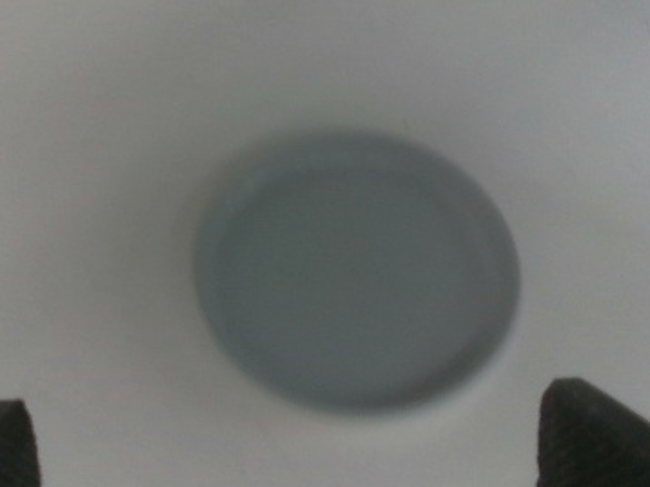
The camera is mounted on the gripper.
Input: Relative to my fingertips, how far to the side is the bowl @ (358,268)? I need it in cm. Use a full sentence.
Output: The side offset from the fingertips to the bowl works out to 4.8 centimeters to the right.
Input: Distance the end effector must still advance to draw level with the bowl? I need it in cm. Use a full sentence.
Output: Along the tool axis, the bowl sits beyond the tool tip by 33.0 centimeters.
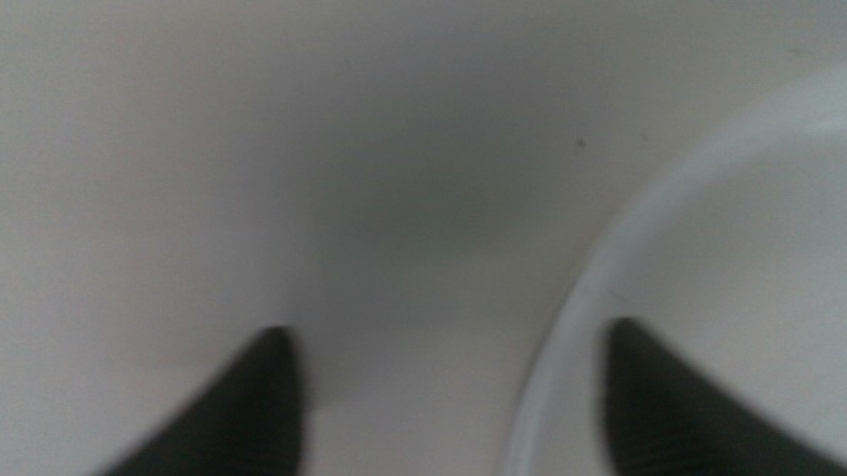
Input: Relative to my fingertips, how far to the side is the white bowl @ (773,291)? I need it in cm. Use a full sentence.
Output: The side offset from the fingertips to the white bowl @ (773,291) works out to 6.3 centimeters to the right.
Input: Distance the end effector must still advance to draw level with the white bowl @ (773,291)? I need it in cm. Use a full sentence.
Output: Along the tool axis, the white bowl @ (773,291) sits beyond the tool tip by 1.3 centimeters.
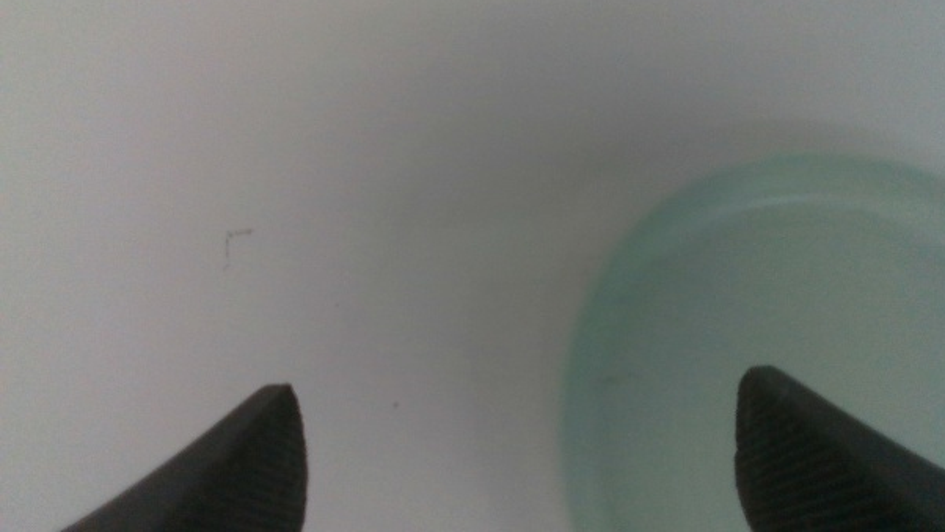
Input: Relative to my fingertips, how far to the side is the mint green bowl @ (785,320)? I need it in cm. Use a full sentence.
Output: The side offset from the fingertips to the mint green bowl @ (785,320) works out to 8.2 centimeters to the right.
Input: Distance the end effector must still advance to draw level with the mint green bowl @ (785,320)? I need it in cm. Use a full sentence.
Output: Along the tool axis, the mint green bowl @ (785,320) sits beyond the tool tip by 9.4 centimeters.
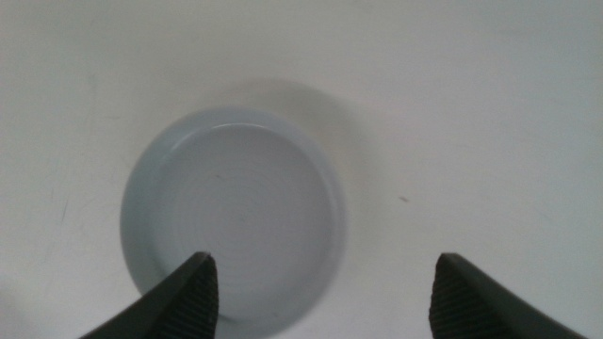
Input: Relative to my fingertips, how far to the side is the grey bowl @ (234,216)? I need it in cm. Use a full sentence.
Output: The side offset from the fingertips to the grey bowl @ (234,216) works out to 5.8 centimeters to the left.
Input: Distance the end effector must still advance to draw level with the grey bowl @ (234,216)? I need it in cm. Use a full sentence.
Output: Along the tool axis, the grey bowl @ (234,216) sits beyond the tool tip by 19.8 centimeters.
